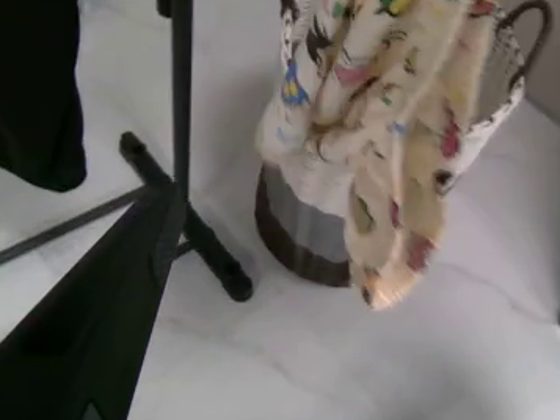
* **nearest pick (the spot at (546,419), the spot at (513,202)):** The spot at (546,419).
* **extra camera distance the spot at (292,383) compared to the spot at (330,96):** 0.325 meters.
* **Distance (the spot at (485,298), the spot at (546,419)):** 0.241 meters.
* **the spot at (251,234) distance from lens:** 0.988 meters.
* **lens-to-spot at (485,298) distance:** 0.986 meters.
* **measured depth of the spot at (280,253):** 0.916 meters.
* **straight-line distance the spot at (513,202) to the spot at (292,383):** 0.682 meters.
